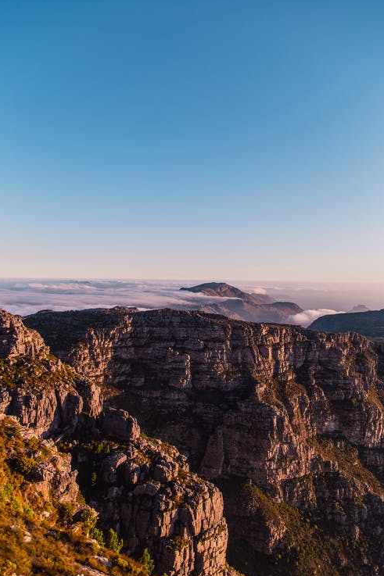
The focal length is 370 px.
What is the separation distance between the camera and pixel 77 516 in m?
54.1

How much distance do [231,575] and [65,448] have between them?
134 ft

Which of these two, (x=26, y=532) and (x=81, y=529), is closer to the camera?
(x=26, y=532)

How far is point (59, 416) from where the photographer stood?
77293mm

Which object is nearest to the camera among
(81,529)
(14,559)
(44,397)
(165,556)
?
(14,559)

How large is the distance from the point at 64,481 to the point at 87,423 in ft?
72.1

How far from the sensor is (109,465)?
68.0m

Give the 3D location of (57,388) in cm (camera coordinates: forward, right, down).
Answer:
(7864, -2828, 2147)

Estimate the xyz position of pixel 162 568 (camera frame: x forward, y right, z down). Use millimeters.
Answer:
(61037, -4867, 46199)

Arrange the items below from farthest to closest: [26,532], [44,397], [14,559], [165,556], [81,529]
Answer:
[44,397]
[165,556]
[81,529]
[26,532]
[14,559]

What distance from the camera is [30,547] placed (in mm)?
35642

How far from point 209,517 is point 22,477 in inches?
1410

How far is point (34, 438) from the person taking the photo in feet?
203

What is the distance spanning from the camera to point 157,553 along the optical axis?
2442 inches

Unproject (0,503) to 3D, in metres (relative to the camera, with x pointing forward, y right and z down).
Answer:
(41.32, -21.20, 24.02)

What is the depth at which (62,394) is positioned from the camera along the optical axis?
78.4 m

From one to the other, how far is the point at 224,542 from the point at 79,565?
4391cm

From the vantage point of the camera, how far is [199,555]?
65.5m

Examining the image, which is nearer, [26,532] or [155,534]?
[26,532]

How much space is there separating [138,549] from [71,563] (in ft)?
100

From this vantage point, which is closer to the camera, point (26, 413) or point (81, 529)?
point (81, 529)

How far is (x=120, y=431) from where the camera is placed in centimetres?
7823

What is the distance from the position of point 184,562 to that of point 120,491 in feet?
51.9
